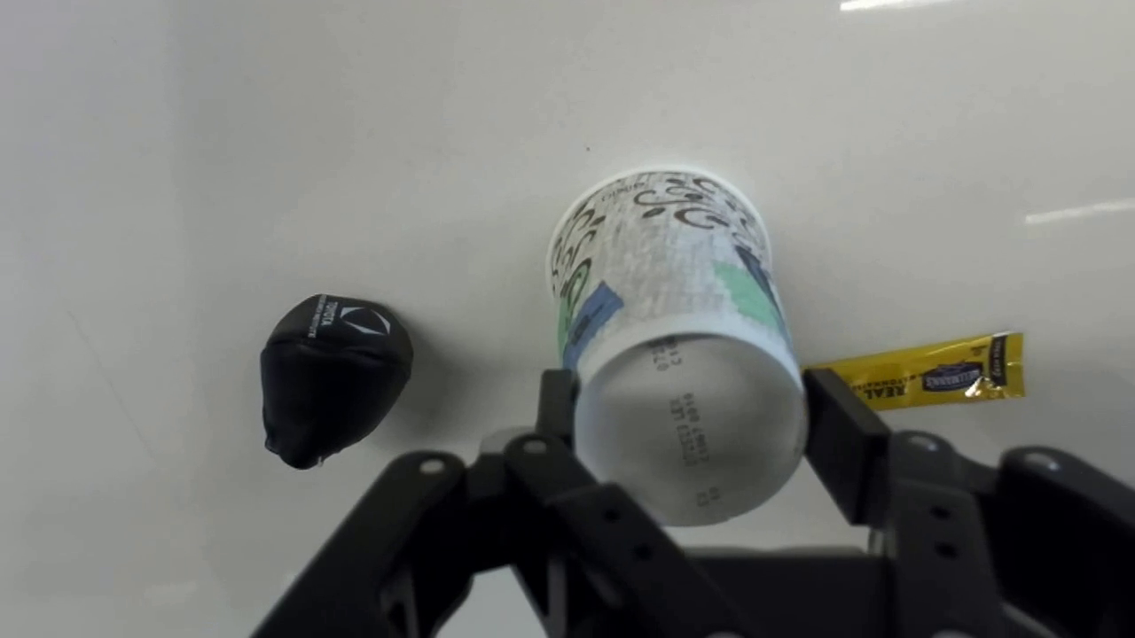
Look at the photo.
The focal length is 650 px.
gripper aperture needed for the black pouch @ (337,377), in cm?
5.1 centimeters.
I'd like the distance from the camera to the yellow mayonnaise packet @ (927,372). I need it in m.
0.271 meters.
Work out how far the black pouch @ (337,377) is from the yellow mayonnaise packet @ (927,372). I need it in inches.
9.3 inches.
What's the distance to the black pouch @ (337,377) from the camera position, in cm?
23.1 centimeters.
